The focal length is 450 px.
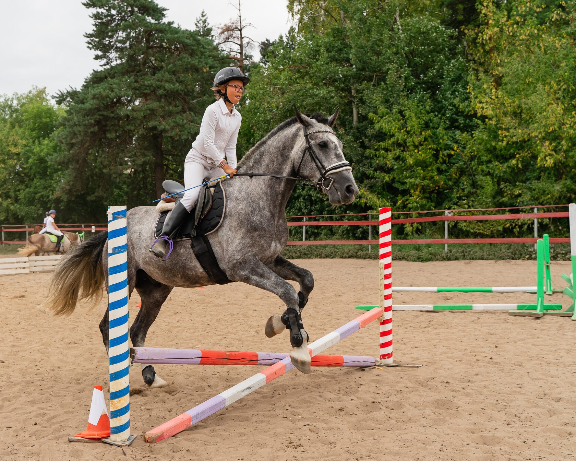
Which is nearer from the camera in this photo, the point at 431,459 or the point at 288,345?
the point at 431,459

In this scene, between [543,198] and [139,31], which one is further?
[139,31]

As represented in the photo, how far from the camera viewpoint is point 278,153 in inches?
158

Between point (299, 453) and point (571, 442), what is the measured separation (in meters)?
1.75

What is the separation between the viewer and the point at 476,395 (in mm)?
3844

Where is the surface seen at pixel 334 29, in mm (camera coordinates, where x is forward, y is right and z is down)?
(20109, 2075, -8902)

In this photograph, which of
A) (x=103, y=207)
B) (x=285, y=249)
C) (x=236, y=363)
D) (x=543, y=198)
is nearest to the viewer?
(x=236, y=363)

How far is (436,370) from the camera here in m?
4.57

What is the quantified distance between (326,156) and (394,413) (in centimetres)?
209

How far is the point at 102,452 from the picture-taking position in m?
2.81

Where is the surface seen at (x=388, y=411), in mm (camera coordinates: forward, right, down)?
(3561, 787, 1423)

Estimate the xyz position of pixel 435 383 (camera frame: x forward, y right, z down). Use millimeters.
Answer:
(4145, 1349, 1402)

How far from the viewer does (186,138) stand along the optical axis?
870 inches

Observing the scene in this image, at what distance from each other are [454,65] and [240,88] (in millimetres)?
16552

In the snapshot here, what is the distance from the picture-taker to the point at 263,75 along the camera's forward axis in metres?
21.9

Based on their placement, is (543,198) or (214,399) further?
(543,198)

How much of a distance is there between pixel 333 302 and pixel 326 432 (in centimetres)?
562

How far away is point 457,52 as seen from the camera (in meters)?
19.4

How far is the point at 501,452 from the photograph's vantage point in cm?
281

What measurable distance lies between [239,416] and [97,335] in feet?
13.5

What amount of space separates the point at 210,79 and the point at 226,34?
18.3 ft

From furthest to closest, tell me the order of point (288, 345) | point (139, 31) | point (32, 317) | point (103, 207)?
point (103, 207) > point (139, 31) > point (32, 317) > point (288, 345)

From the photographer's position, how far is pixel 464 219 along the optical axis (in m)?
14.6
